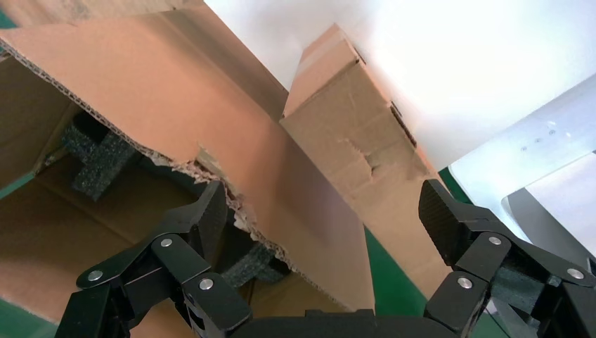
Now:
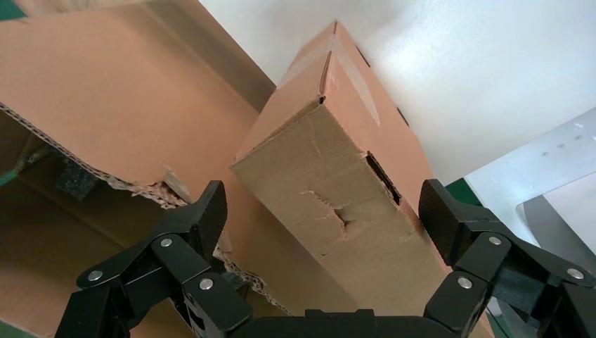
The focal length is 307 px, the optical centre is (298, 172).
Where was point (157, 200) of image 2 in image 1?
[192, 174]
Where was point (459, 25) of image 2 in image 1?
[442, 25]
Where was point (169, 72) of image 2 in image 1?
[188, 71]
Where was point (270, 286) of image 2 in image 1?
[291, 253]
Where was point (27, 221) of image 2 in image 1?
[46, 219]
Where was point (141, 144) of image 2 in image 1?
[174, 128]
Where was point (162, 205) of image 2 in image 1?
[197, 179]
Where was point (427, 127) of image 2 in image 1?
[419, 117]
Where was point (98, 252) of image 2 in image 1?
[112, 250]
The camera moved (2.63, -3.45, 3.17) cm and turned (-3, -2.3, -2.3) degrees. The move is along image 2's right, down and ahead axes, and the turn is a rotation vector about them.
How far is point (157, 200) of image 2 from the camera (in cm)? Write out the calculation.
Match in image 1: (192, 174)
Lens distortion: small
With the camera's turn undone = (192, 174) rotated by (3, 2.3, 2.3) degrees = (206, 154)
Disparity in x = 206 - 157 = 49 px
Pixels from centre = 206 - 298 = -92 px
Depth = (focal length * move right - pixels from centre * move ahead) / disparity = (307 * 2.63 - (-92) * 3.17) / 49 = (807.41 - (-291.64)) / 49 = 1099.05 / 49 = 22.4 cm
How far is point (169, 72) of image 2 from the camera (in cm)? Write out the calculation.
Match in image 1: (188, 71)
Lens distortion: small
With the camera's turn undone = (188, 71) rotated by (3, 2.3, 2.3) degrees = (204, 50)
Disparity in x = 204 - 169 = 35 px
Pixels from centre = 204 - 298 = -94 px
Depth = (focal length * move right - pixels from centre * move ahead) / disparity = (307 * 2.63 - (-94) * 3.17) / 35 = (807.41 - (-297.98)) / 35 = 1105.39 / 35 = 31.6 cm
